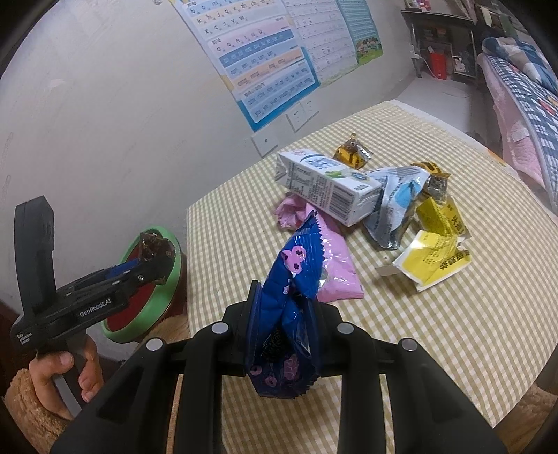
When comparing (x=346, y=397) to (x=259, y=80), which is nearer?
(x=346, y=397)

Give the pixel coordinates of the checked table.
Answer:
(453, 349)

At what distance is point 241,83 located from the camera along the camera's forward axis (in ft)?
1.766

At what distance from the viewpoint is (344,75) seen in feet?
2.591

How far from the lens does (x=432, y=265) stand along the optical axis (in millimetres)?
147

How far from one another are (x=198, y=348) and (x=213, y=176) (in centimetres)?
63.4

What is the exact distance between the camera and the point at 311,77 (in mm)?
685

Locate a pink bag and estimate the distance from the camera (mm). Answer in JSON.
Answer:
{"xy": [334, 269], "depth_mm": 195}

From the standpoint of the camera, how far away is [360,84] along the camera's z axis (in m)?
0.886

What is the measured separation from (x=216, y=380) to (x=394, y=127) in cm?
43.2

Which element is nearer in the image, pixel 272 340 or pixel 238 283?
pixel 272 340

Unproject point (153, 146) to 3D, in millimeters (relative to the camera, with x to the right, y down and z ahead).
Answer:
(-338, -240, 464)

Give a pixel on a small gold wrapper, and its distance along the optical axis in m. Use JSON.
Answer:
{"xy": [352, 154], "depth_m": 0.282}

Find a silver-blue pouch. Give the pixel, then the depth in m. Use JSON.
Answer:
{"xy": [393, 206], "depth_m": 0.181}

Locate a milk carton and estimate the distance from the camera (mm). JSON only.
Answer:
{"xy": [324, 185], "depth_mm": 198}

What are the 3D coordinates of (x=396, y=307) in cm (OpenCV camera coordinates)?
(11.2, 6.8, 17.6)

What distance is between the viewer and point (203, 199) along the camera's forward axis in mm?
413

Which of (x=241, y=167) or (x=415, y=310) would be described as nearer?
(x=415, y=310)

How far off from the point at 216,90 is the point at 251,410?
710 millimetres

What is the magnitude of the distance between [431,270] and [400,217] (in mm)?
59

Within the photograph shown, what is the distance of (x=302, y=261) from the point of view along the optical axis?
0.104 meters

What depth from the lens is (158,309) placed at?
271mm
